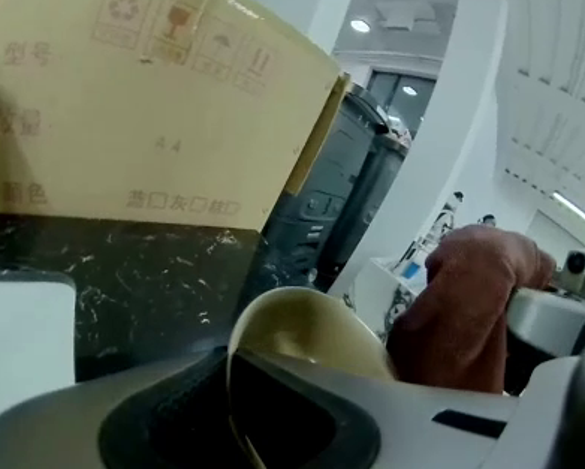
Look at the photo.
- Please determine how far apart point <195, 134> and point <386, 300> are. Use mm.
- Approximately 716 mm.
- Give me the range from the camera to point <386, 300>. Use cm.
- 72.7 cm from the camera.
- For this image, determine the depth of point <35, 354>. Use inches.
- That's 3.0 in.
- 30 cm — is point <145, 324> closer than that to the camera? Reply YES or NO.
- YES
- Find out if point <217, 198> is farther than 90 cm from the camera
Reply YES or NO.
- NO
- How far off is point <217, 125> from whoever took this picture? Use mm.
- 293 mm, roughly.
